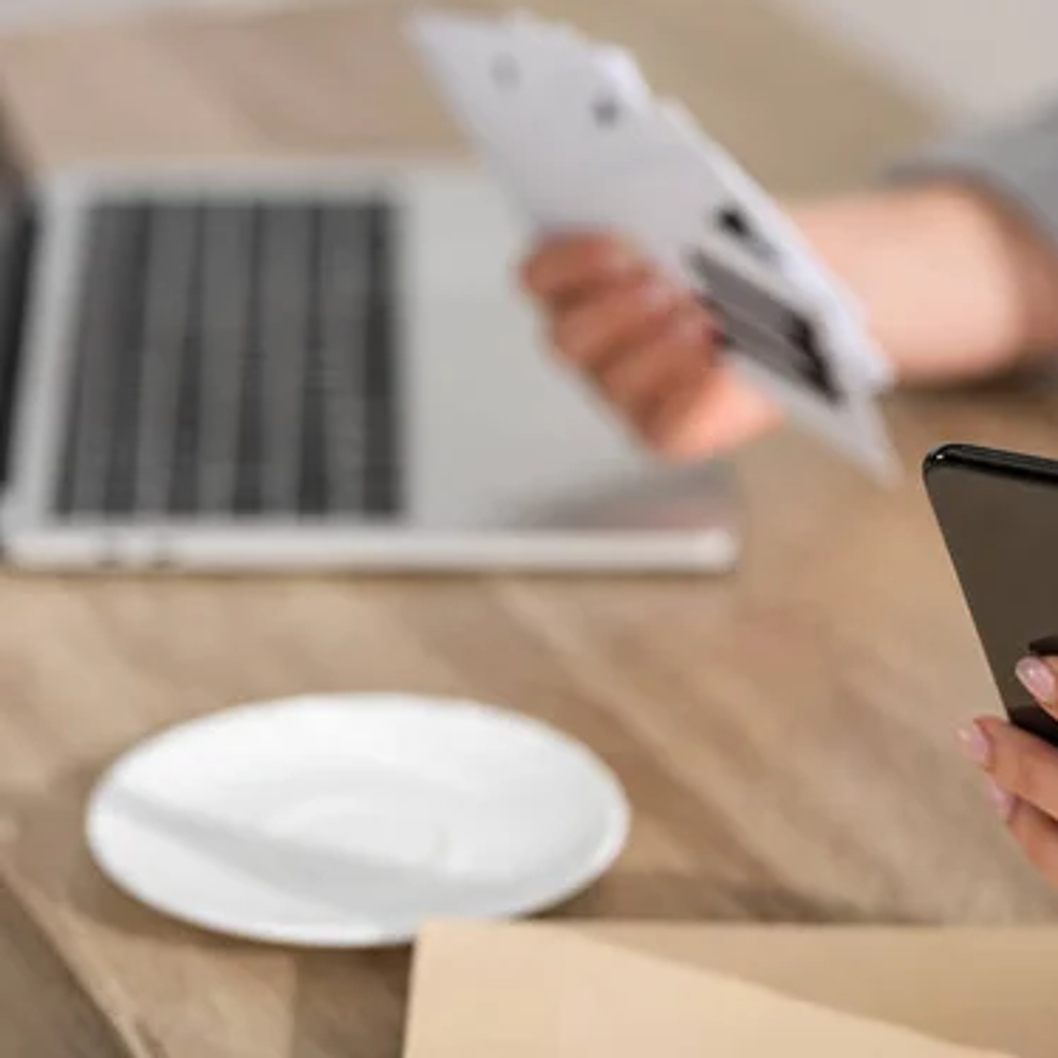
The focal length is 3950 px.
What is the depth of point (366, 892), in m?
1.063
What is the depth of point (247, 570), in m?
1.202
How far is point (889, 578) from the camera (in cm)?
122.8
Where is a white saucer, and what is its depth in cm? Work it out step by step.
Pixel: (355, 818)
Endpoints: (89, 824), (626, 813)
Apparent size = √((626 - 89)² + (824 - 813)²) = 537 px
Actual size ≈ 14.8 cm
Distance = focal length · actual size / apparent size = 3950 · 14.8 / 537 = 108.9 cm
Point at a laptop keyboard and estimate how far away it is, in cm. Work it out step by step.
Pixel: (236, 363)
Endpoints: (60, 468), (391, 270)
Apparent size = √((391 - 60)² + (468 - 270)²) = 386 px
Actual size ≈ 12.6 cm
Distance = focal length · actual size / apparent size = 3950 · 12.6 / 386 = 128.9 cm
